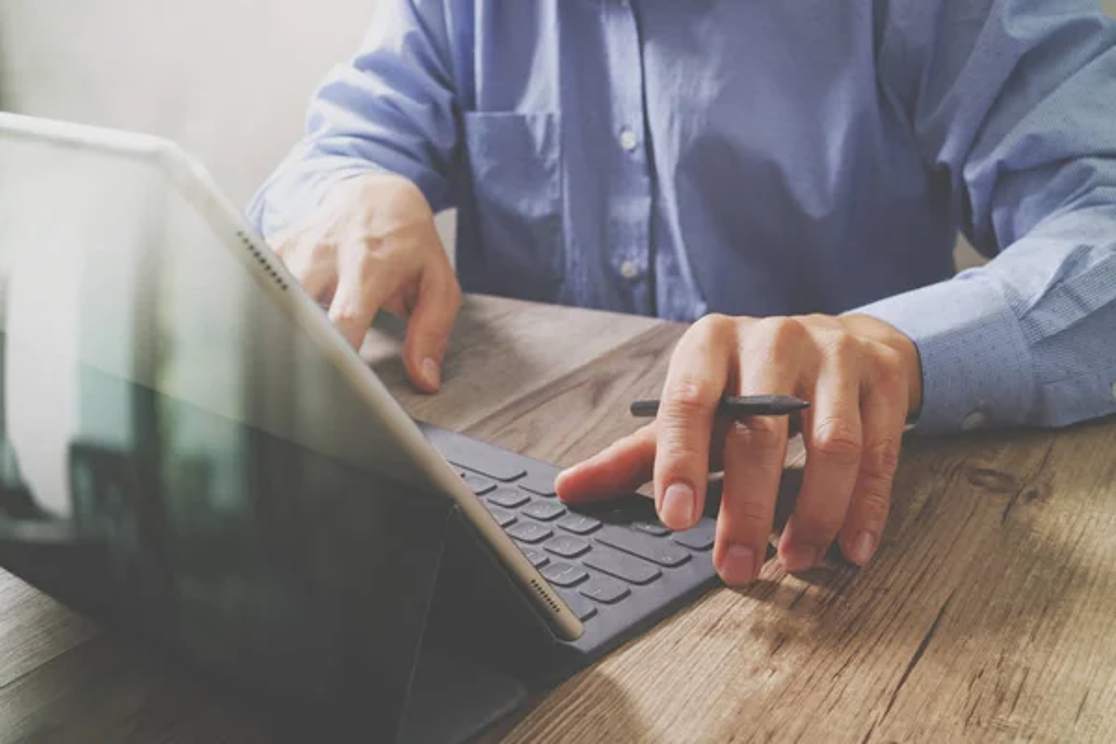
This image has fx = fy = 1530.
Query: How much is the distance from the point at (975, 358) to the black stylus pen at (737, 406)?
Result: 15.5 centimetres.
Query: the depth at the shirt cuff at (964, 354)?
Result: 69.8 centimetres.
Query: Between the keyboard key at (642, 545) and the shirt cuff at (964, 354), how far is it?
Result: 20.6 centimetres.
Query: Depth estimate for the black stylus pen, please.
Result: 59.7 centimetres.
